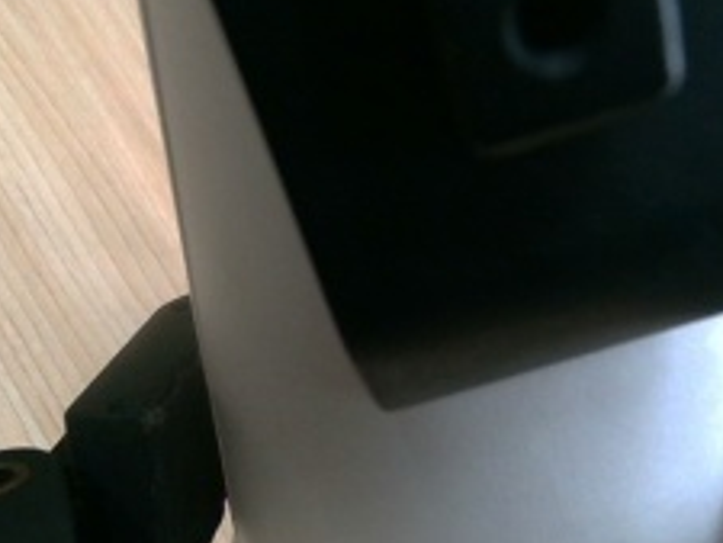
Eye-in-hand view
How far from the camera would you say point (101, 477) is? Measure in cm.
7.0 cm
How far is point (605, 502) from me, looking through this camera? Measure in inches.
2.4 in
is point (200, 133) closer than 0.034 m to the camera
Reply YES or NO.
NO
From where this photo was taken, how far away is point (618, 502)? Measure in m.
0.061 m
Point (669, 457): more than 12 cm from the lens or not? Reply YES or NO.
NO
